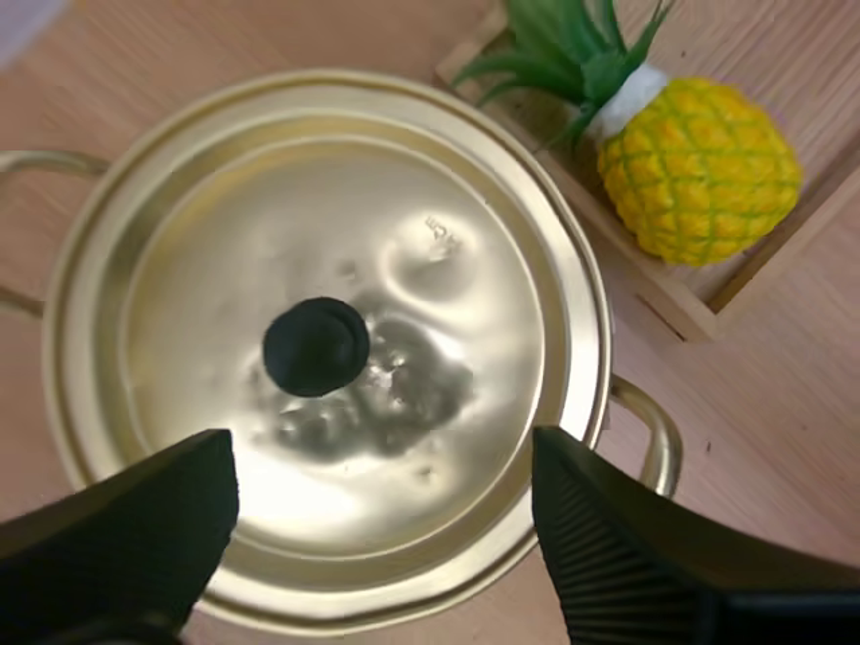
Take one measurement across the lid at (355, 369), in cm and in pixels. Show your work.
Physical span: about 16.7 cm
Edges: (130, 152), (534, 542)
Span in pixels = sqrt((534 - 130)^2 + (542 - 152)^2) = 562 px
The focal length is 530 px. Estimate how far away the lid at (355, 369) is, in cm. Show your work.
Depth = focal length * physical span / span in pixels = 530 * 16.7 / 562 = 15.7 cm
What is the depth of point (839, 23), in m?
0.23
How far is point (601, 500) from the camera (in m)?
0.08
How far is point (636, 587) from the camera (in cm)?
6.7
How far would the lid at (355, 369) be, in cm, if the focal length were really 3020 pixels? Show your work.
Depth = focal length * physical span / span in pixels = 3020 * 16.7 / 562 = 89.7 cm
